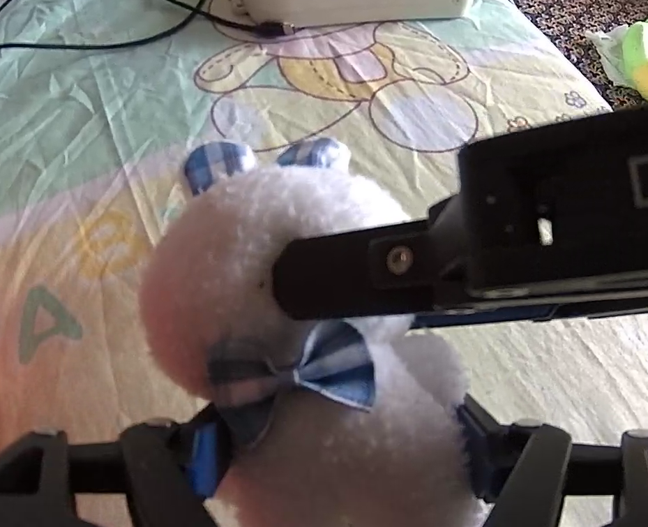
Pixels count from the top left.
From the viewpoint of this photo, the point at (514, 163) is 6.1 cm away.
From the point at (393, 181) to the point at (552, 336) it is 11.4 cm.
Looking at the point at (298, 208) and the point at (559, 458), the one further back is the point at (298, 208).
Weighing the point at (233, 385) against the point at (17, 39) for camera distance, the nearer is the point at (233, 385).
The photo places the point at (393, 181) at a depth of 27.1 cm.
